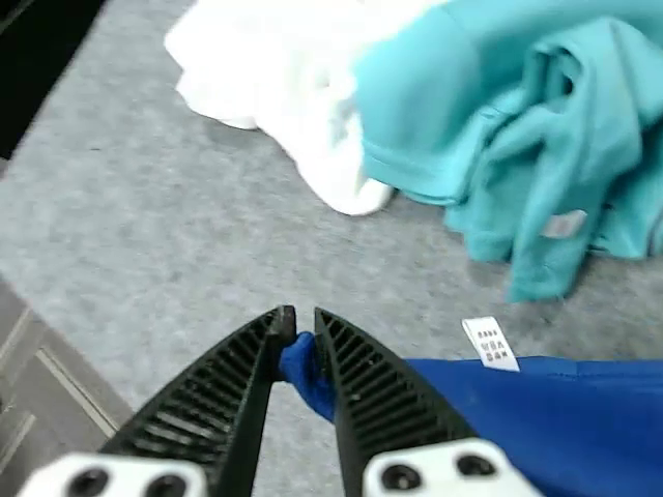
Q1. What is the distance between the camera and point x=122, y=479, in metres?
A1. about 0.071 m

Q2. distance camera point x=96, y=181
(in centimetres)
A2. about 36.6 cm

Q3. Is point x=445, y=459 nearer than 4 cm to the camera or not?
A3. no

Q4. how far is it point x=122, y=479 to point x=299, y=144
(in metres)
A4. about 0.235 m

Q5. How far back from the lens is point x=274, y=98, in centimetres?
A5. about 28.7 cm

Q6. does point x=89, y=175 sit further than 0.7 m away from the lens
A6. no

